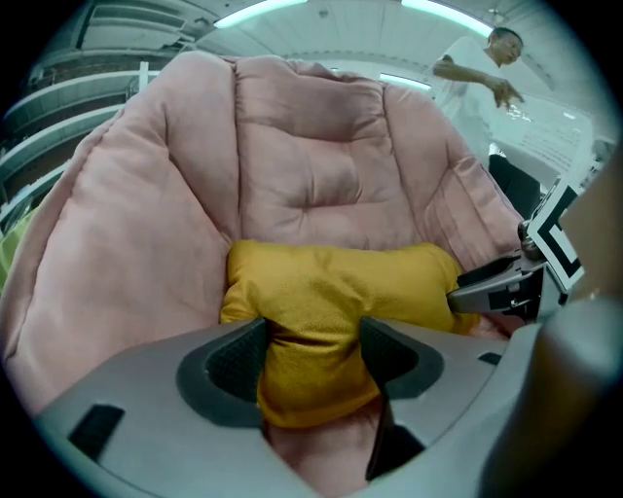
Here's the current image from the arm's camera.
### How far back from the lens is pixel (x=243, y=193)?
21.1 centimetres

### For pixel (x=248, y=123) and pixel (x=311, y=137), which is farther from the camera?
pixel (x=311, y=137)

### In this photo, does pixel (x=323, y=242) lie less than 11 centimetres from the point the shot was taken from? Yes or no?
no

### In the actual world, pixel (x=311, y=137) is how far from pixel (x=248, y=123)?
12.3 centimetres

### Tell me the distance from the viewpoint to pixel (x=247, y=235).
21.0 centimetres

